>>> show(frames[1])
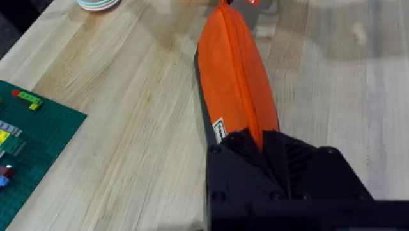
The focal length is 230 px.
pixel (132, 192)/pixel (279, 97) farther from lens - pixel (279, 97)
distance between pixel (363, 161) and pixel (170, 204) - 23.0 cm
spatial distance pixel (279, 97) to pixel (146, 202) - 21.4 cm
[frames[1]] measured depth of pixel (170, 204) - 26.0 cm
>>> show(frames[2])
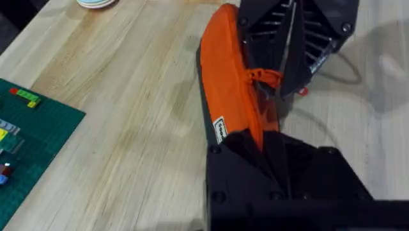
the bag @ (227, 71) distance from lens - 21.4 cm
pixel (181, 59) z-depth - 35.1 cm
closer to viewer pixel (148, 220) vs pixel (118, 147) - pixel (148, 220)
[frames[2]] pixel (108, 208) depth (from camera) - 26.0 cm
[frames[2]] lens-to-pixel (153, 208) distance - 25.8 cm
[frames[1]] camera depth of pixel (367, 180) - 26.2 cm
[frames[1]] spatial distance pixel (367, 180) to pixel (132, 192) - 26.7 cm
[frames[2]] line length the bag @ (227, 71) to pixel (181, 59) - 15.4 cm
